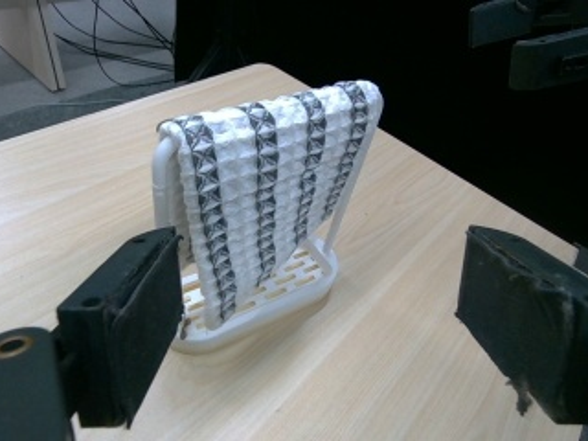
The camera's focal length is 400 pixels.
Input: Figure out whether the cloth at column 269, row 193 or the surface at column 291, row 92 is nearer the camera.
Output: The cloth at column 269, row 193
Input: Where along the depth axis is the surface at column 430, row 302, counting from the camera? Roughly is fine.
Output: 39 centimeters
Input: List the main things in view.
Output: White rack, striped cloth, table, black gripper fingers, cables
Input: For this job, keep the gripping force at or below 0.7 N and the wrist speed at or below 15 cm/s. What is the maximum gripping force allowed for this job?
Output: The maximum gripping force allowed is 0.7 N.
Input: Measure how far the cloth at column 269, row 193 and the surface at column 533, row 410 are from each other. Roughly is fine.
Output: 29 centimeters
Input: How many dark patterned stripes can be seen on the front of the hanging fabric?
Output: Four stripes
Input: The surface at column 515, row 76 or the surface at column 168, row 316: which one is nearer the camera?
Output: The surface at column 168, row 316
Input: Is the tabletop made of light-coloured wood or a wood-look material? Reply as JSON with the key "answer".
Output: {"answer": "yes"}
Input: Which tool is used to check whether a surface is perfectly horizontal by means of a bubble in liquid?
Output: A spirit level
